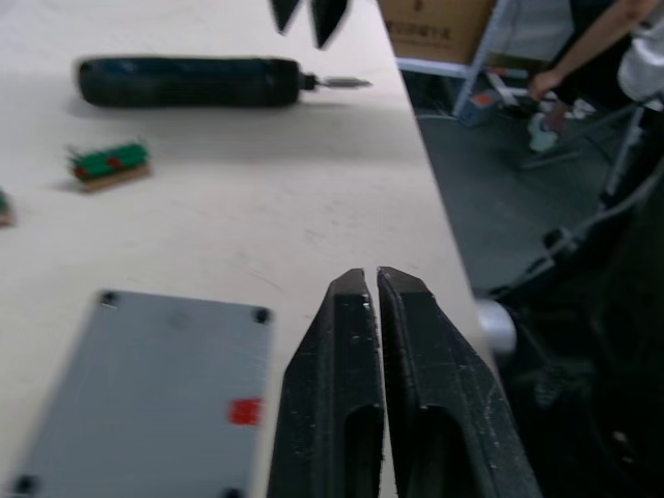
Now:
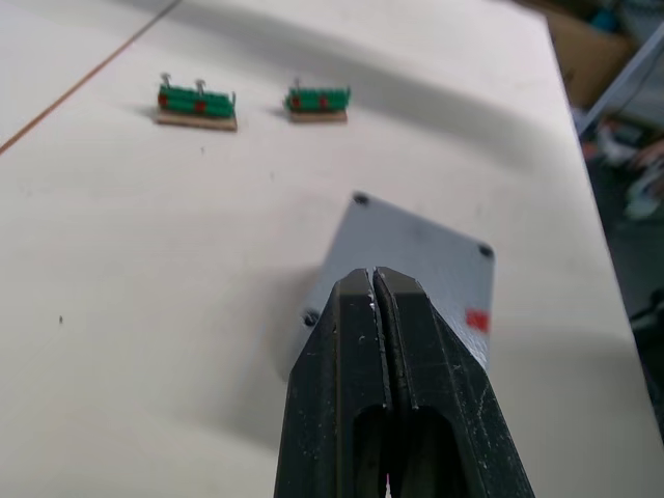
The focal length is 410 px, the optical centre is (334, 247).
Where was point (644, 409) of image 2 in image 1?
hidden
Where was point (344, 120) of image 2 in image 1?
[148, 173]
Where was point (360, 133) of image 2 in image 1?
[166, 183]
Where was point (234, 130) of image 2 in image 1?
[10, 223]
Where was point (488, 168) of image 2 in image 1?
[316, 182]
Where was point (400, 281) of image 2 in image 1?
on the gripper
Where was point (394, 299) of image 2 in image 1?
on the gripper
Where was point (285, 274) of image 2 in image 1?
hidden
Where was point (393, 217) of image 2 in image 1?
[149, 305]
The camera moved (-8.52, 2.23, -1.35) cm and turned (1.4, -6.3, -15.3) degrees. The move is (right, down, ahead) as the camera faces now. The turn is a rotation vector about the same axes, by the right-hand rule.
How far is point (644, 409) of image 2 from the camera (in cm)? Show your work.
In image 1: hidden, so can't triangulate
Depth ≈ 21.0 cm
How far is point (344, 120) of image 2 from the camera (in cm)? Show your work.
In image 1: (148, 173)
Lens distortion: small
Without the rotation = (148, 173) rotated by (-1.4, 6.3, 15.3) degrees = (224, 147)
Shift in x = 224 - 344 = -120 px
Pixels from centre = 224 - 334 = -110 px
Depth = (focal length · move right - pixels from centre · move ahead) / shift = (410 · (-8.52) - (-110) · (-1.35)) / (-120) = (-3493.2 - 148.5) / (-120) = -3641.7 / (-120) = 30.3 cm
